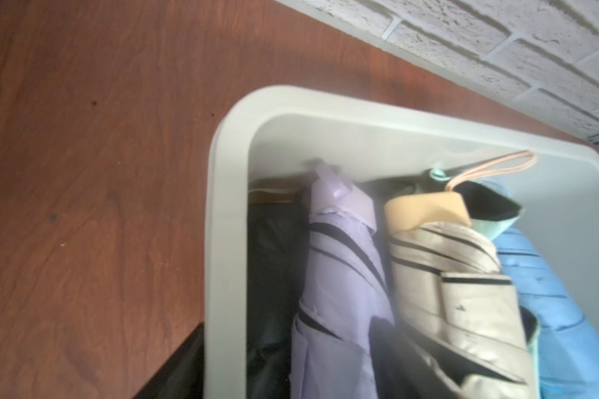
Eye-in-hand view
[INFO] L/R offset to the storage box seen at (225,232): 2.4 cm left
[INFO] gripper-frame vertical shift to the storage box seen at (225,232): 4.1 cm up
